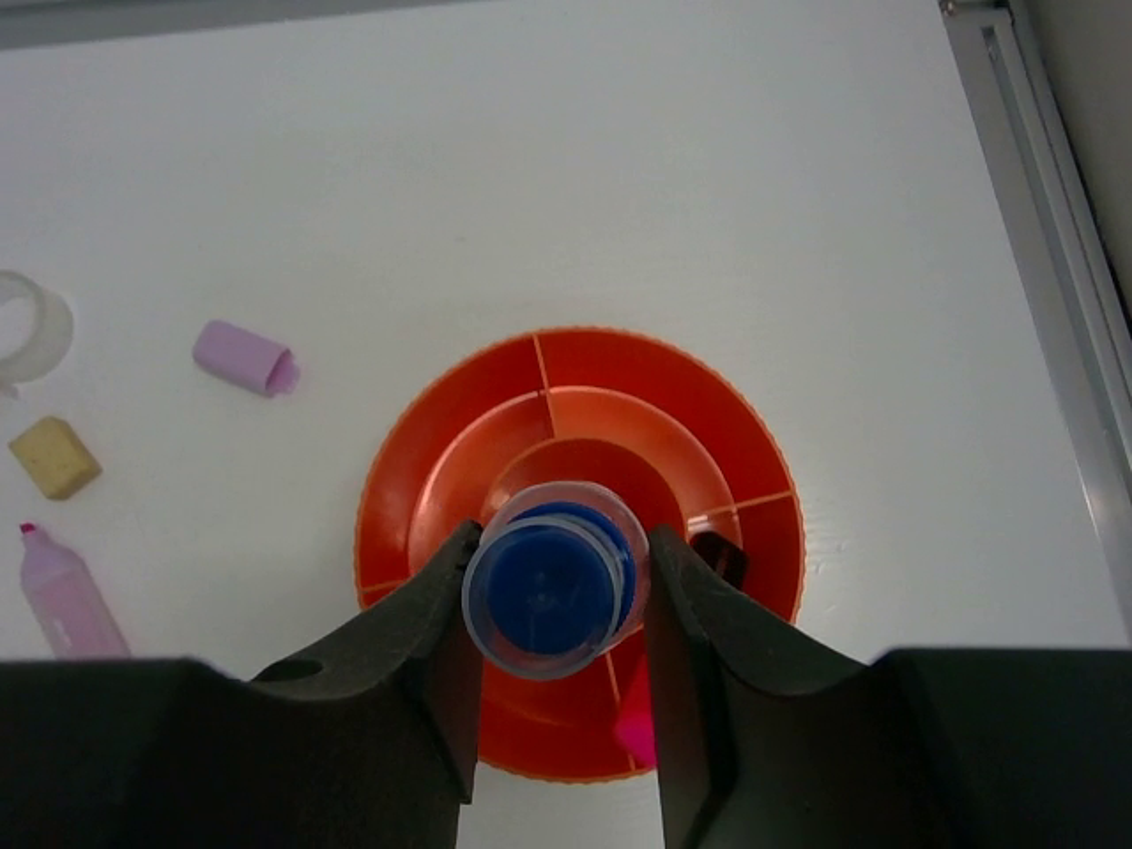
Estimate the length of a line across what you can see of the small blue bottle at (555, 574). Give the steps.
Actual size ~ 3.5 cm
Edge pixels: (555, 481), (555, 678)
Apparent size = 678 - 481 = 197 px
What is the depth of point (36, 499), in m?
0.315
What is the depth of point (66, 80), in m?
0.359
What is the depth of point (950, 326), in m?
0.346
